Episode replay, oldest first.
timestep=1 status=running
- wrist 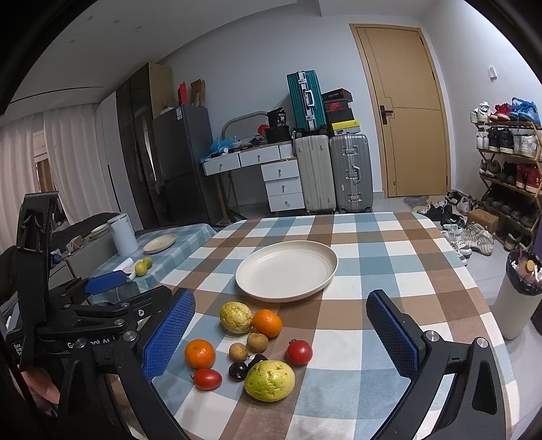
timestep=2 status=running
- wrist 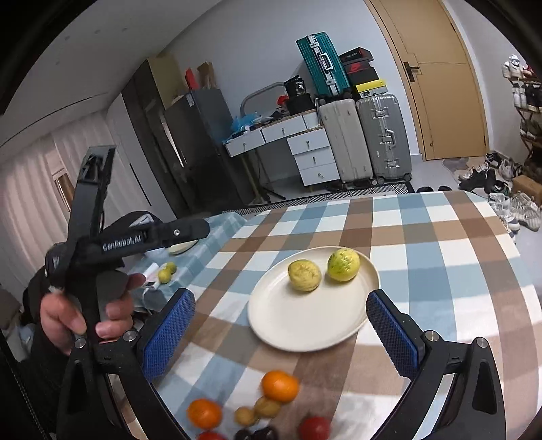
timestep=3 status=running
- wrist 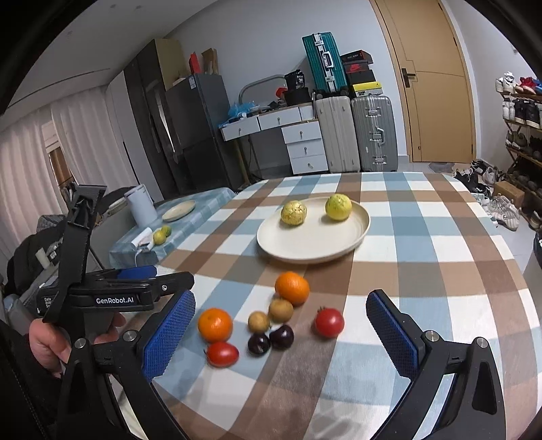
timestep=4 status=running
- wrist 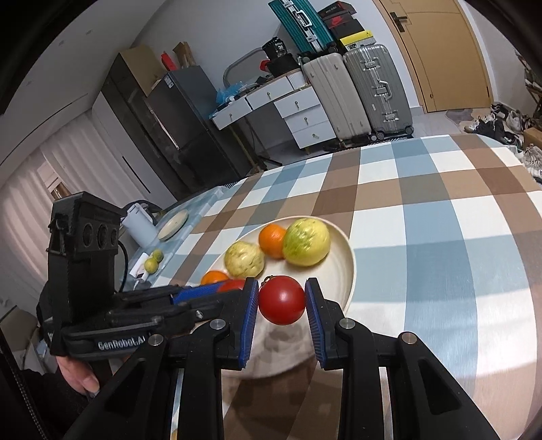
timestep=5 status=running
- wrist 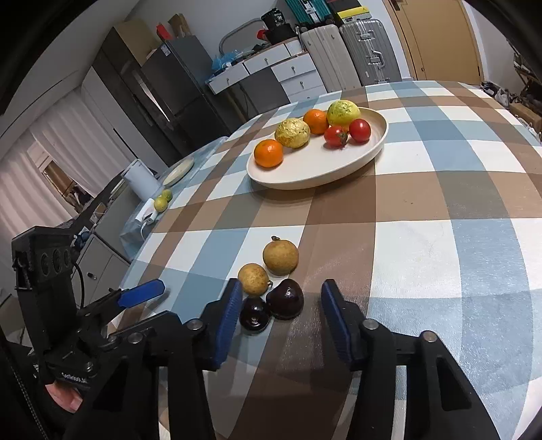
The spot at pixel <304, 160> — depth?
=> ~26.3 centimetres
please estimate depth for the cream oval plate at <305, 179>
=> ~19.1 centimetres
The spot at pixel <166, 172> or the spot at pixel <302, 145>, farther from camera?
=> The spot at pixel <166, 172>
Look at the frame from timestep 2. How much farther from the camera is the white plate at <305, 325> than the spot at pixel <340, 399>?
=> ~10.5 centimetres
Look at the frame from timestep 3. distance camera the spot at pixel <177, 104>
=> ~178.7 centimetres
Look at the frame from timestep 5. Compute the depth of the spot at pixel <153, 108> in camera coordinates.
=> ~185.5 centimetres
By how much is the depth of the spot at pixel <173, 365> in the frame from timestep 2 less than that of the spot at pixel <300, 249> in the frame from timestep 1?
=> 20.6 centimetres
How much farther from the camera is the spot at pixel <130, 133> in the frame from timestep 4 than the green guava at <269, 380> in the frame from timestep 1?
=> 190.8 centimetres
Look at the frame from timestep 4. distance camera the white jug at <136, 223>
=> ~92.8 centimetres
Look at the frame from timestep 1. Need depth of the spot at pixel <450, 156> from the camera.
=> ~175.3 centimetres
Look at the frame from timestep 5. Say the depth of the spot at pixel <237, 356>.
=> ~13.7 centimetres
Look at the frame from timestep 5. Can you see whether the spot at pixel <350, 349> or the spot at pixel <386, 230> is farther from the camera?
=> The spot at pixel <386, 230>
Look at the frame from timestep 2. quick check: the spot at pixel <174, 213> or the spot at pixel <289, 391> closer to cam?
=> The spot at pixel <289, 391>
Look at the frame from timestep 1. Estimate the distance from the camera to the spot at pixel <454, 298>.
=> ~23.4 centimetres
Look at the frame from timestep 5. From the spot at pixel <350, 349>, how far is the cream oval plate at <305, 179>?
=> ~15.6 centimetres
